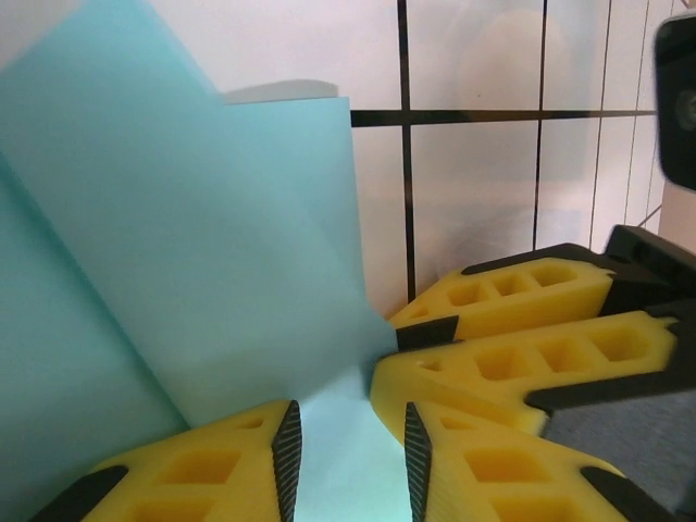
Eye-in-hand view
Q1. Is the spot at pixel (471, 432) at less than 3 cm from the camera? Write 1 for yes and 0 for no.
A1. 0

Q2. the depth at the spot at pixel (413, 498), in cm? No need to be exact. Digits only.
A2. 9

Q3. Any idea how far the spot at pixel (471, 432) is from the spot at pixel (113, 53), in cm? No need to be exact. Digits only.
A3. 8

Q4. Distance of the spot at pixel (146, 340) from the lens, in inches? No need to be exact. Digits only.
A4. 3

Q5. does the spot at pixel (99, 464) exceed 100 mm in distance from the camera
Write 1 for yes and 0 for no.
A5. 0

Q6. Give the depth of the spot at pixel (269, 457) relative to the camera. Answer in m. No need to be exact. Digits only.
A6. 0.07

